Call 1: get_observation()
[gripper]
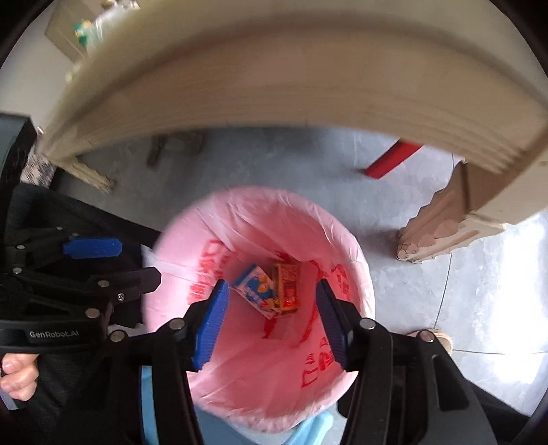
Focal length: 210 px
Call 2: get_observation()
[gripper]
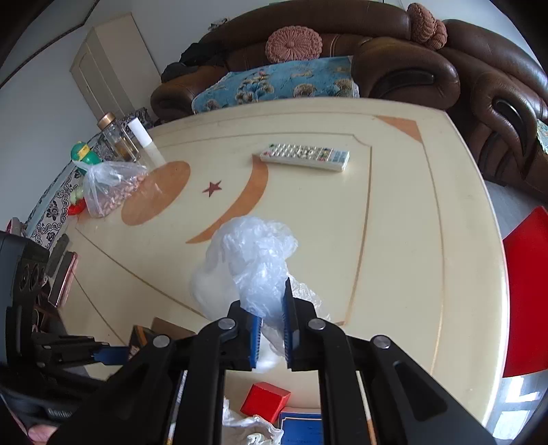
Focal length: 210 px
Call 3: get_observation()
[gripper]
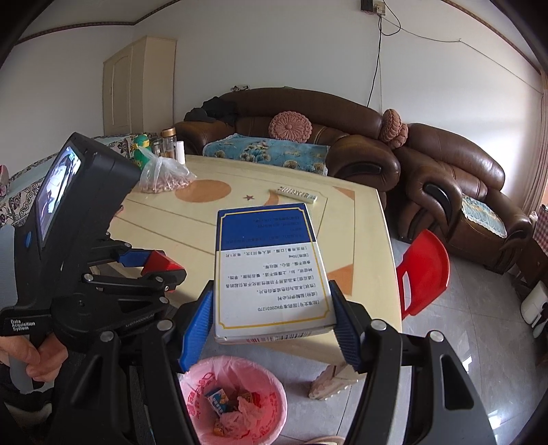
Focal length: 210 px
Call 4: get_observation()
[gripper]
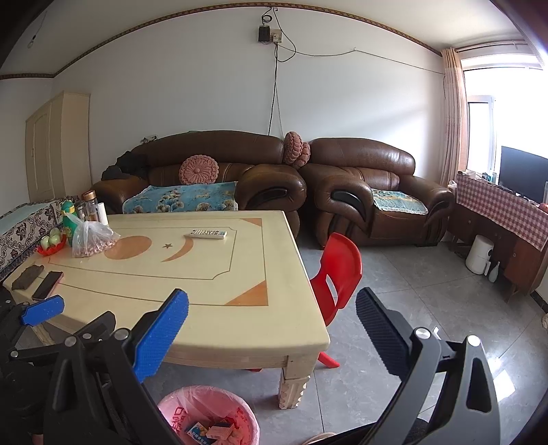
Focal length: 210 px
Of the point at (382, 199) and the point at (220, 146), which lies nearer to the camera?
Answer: point at (382, 199)
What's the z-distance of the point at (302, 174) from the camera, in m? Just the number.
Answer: 1.874
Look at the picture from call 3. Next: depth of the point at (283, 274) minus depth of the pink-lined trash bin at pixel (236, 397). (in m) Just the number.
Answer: -0.407
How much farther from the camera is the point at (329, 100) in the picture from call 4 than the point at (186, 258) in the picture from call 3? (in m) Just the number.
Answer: 1.516
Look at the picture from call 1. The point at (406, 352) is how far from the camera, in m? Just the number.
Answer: 0.061
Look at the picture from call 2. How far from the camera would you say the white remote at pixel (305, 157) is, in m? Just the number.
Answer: 0.302
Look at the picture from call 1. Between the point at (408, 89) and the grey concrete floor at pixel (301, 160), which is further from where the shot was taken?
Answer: grey concrete floor at pixel (301, 160)
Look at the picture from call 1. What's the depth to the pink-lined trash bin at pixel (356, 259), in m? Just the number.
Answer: 0.169
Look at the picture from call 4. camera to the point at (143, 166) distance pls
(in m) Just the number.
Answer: 1.767
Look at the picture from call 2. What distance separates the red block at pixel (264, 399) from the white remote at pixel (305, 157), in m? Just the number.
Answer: 0.307
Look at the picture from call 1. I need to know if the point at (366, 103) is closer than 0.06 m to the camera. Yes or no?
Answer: No
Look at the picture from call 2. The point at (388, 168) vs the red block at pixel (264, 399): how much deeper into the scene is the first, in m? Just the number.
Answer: 0.145
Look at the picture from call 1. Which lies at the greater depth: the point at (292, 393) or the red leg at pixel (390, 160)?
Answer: red leg at pixel (390, 160)
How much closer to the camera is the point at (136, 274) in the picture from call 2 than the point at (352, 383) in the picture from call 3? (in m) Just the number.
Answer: 0.107
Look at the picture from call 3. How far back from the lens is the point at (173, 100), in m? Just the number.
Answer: 2.337
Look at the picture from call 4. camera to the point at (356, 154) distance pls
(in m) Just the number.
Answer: 1.942
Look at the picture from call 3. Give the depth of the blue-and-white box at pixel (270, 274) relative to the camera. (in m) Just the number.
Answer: 0.111
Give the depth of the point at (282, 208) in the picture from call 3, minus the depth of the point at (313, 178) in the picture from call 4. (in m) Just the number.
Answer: -1.479
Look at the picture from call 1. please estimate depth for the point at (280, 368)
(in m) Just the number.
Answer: 0.258
